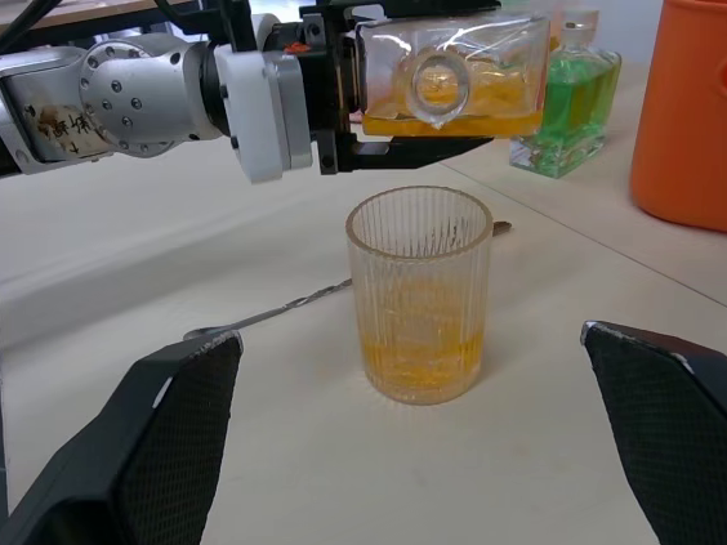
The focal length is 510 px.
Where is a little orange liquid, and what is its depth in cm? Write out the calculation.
Pixel: (422, 353)
Opposite edges: (361, 342), (481, 342)
Size in pixels = 481 − 361 = 120 px
True size ≈ 6.1 cm
Distance from the camera = focal length × true size / size in pixels = 510 × 6.1 / 120 = 25.9 cm
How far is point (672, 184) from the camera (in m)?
0.359
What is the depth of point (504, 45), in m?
0.194
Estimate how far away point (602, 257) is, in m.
0.356
